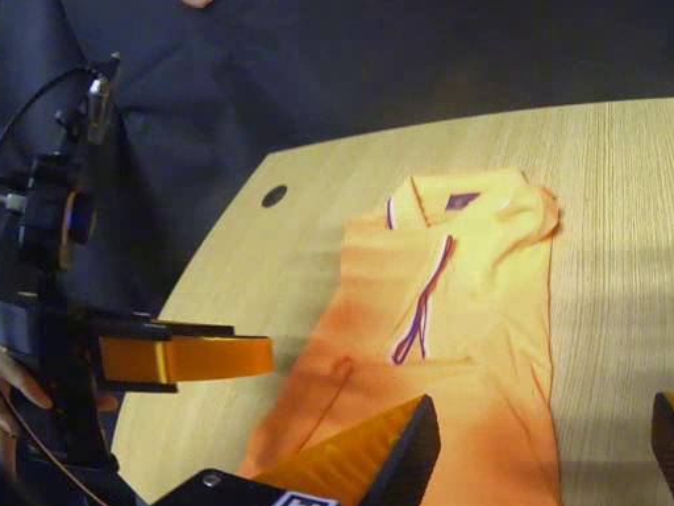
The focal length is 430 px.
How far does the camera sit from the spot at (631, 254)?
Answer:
In camera coordinates, the spot at (631, 254) has a depth of 12.0 inches.
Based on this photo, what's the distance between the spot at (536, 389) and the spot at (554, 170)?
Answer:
Taking depth into account, the spot at (536, 389) and the spot at (554, 170) are 11.2 inches apart.
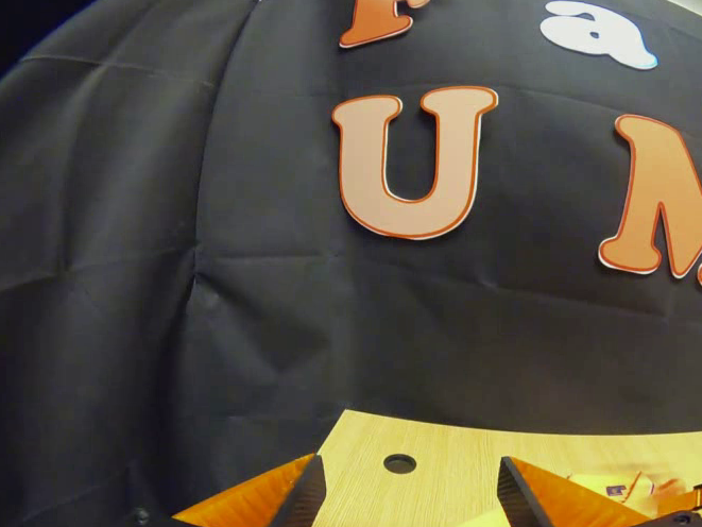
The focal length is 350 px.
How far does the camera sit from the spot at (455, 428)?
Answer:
In camera coordinates, the spot at (455, 428) has a depth of 23.0 inches.
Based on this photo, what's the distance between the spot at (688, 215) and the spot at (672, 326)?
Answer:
Taking depth into account, the spot at (688, 215) and the spot at (672, 326) are 9.7 inches apart.
